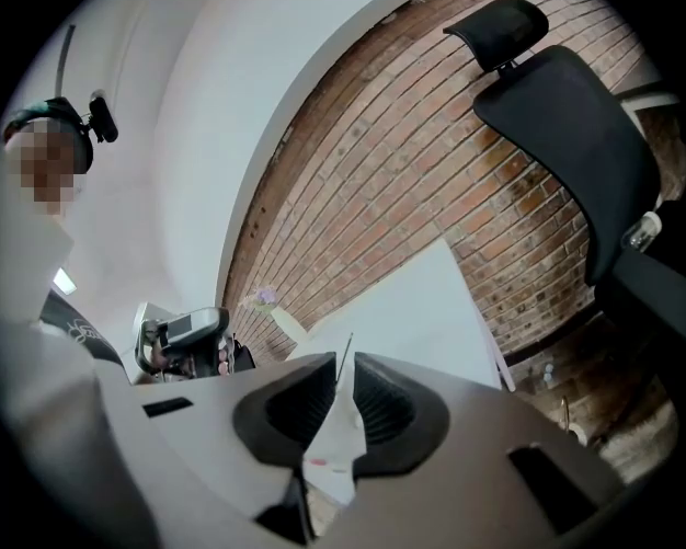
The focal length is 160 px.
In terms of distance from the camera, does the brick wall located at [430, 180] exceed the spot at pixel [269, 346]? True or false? False
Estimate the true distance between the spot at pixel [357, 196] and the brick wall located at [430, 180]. I get 24.9 centimetres.
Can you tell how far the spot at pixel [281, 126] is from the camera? About 46.4 centimetres.
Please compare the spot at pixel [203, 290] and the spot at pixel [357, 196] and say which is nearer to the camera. The spot at pixel [357, 196], I think.
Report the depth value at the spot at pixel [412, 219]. It's 51.6 centimetres away.
